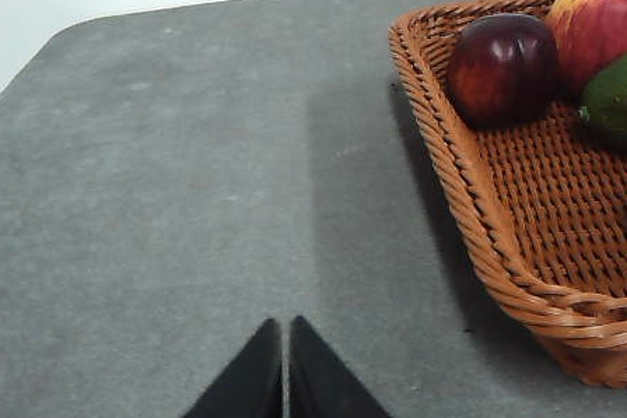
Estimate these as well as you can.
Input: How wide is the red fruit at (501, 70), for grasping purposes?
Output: 58 millimetres or so.
